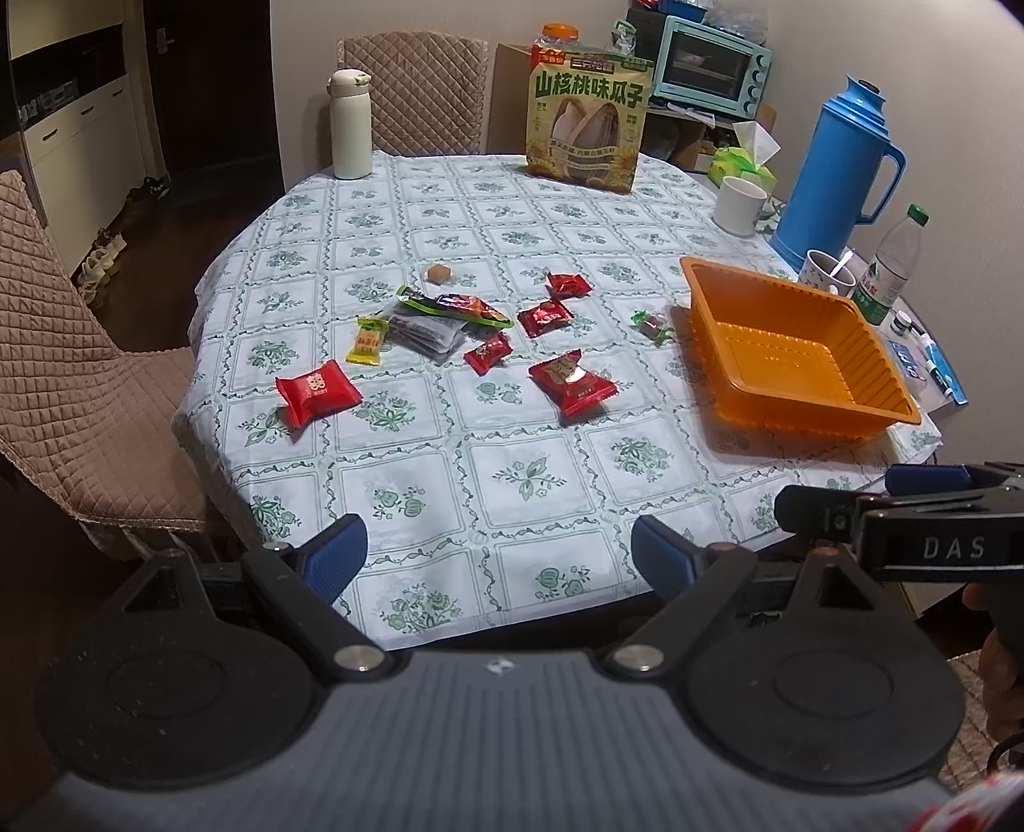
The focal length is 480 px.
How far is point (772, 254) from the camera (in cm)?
68.4
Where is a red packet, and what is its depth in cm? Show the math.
Position in the image: (321, 391)
Endpoints: (312, 371), (327, 414)
Size in the image = sqrt((327 - 312)**2 + (414 - 371)**2) = 46 px
True size ~ 3.7 cm
Distance from the camera = focal length * true size / size in the image = 480 * 3.7 / 46 = 38.6 cm
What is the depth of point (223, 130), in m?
2.302
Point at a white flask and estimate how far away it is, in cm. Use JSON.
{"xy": [350, 85], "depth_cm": 58.6}
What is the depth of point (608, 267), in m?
0.578
